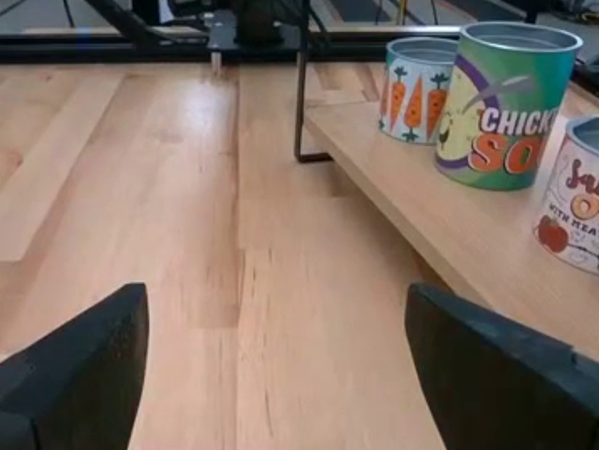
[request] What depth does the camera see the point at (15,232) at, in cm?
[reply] Roughly 35.0 cm from the viewpoint.
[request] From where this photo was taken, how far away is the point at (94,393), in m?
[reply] The point at (94,393) sits about 0.073 m away.
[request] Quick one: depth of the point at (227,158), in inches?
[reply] Depth: 18.1 in.
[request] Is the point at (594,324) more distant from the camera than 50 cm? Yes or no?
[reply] no
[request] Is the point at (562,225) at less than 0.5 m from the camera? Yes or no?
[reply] yes
